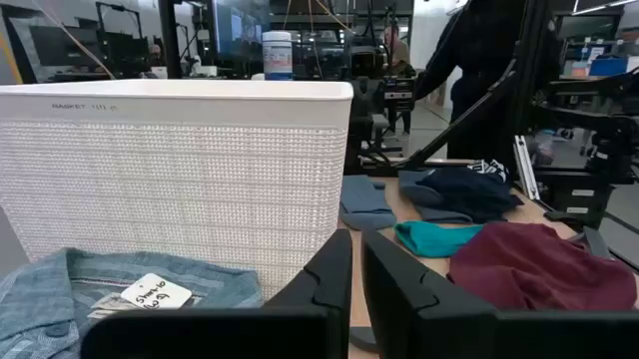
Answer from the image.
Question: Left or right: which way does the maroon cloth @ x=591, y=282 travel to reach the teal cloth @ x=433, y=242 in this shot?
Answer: left

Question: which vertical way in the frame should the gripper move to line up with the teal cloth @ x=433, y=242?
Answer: down

